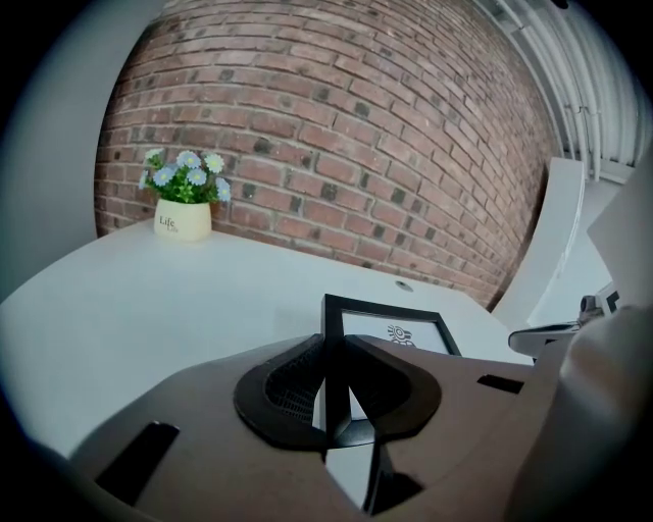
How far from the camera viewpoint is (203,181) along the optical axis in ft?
0.679

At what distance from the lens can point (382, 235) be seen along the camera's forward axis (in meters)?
0.443

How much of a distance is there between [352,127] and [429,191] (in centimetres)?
29.0

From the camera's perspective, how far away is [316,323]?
198mm

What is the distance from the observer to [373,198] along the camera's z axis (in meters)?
0.393

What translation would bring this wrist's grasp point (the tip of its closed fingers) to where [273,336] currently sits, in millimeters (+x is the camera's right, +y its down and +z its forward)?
(-70, 32, 47)

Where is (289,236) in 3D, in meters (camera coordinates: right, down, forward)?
(-0.107, -0.065, 0.400)

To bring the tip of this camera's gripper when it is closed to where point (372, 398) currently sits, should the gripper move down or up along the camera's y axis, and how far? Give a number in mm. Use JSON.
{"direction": "down", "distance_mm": 31}

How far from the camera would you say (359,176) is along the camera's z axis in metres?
0.363

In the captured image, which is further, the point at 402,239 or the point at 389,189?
the point at 402,239

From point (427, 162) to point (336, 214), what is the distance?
1.044 ft

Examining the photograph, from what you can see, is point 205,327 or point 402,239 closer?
point 205,327

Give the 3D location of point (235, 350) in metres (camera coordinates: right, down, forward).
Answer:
(-0.091, 0.087, 0.124)

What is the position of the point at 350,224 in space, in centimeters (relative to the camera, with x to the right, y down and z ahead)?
(5.8, -9.8, 41.5)

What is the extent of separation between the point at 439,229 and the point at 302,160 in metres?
0.486

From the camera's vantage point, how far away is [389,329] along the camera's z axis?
0.134 m

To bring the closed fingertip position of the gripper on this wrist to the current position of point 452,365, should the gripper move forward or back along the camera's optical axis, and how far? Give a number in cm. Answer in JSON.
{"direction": "back", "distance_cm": 5.4}

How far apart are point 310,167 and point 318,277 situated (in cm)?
26.1

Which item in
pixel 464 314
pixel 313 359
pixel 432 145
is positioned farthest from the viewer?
pixel 464 314

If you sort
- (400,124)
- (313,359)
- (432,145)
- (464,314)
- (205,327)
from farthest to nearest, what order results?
1. (464,314)
2. (432,145)
3. (400,124)
4. (205,327)
5. (313,359)

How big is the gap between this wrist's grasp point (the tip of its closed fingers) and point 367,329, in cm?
3.4

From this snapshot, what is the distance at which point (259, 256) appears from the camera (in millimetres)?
304

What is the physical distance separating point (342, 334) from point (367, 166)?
1.287 ft

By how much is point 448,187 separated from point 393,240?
267 millimetres

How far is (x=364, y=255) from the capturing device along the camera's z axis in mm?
463

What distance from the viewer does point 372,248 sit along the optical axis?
1.498 ft

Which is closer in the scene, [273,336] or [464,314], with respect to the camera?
[273,336]
